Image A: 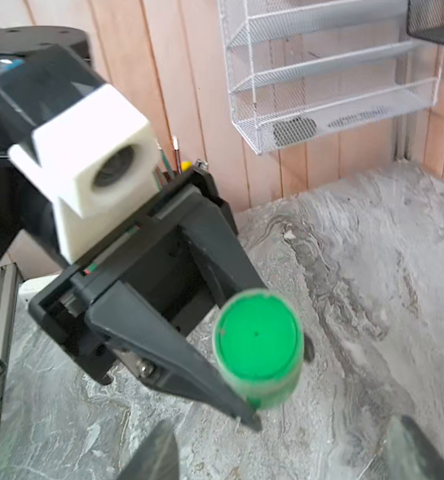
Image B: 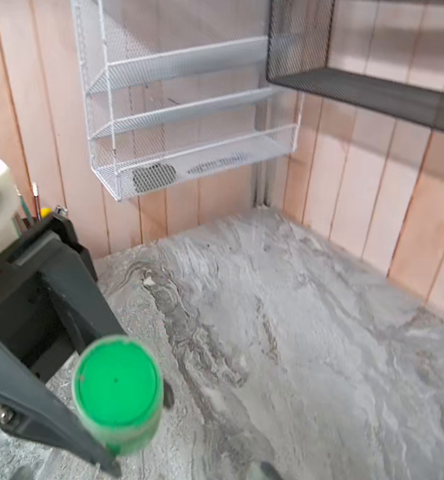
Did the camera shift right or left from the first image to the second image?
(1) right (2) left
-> (1)
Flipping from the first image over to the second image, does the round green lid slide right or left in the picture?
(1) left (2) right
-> (1)
